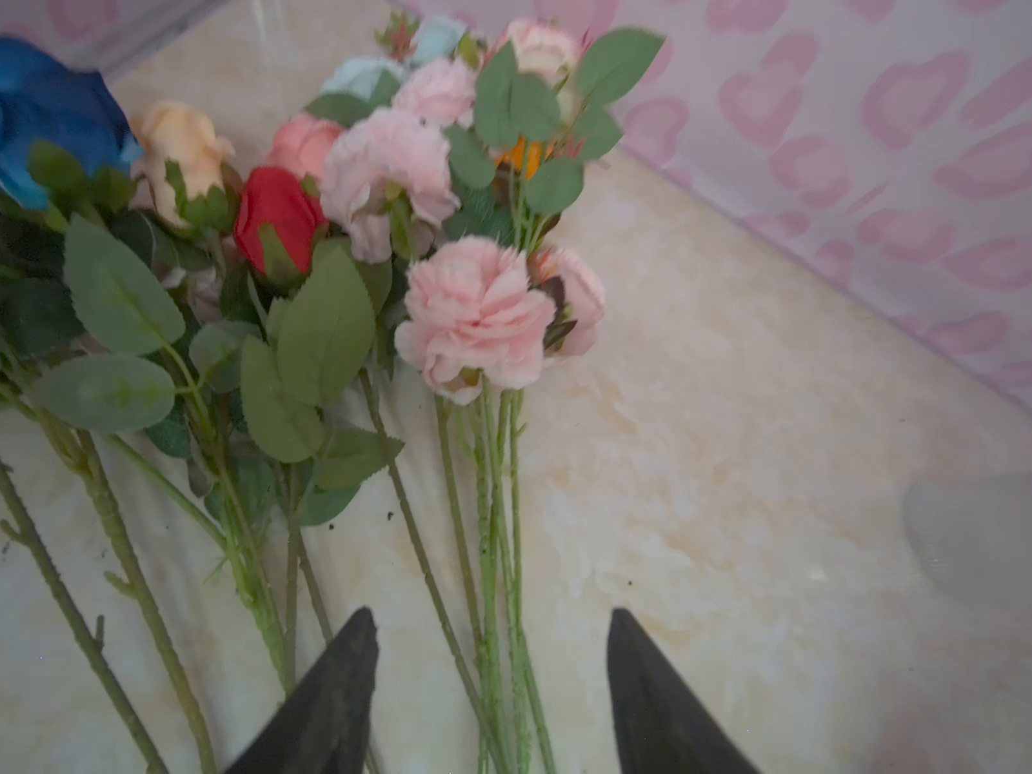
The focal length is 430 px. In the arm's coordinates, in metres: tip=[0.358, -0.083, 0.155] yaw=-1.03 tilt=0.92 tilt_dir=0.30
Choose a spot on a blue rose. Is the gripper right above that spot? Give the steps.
Blue rose: pixel (13, 113)
Going straight down, the gripper lands at: (397, 611)
Gap right in the image ≈ -0.164 m
Gap up in the image ≈ 0.160 m
Image right, in the arm's axes = (cos(yaw), sin(yaw)) = (cos(-1.03), sin(-1.03)) = (0.515, -0.857)
Image up, in the arm's axes = (-sin(yaw), cos(yaw)) = (0.857, 0.515)
Move = gap right × image right + gap up × image up = -0.164 × (0.515, -0.857) + 0.160 × (0.857, 0.515) = (0.053, 0.223) m
Target = tip + move = (0.358, -0.083) + (0.053, 0.223) = (0.411, 0.140) m
Length of the move = √(0.053² + 0.223²) = 0.229 m
Lined up (within 0.02 m)? 0.229 ≥ 0.02, so no
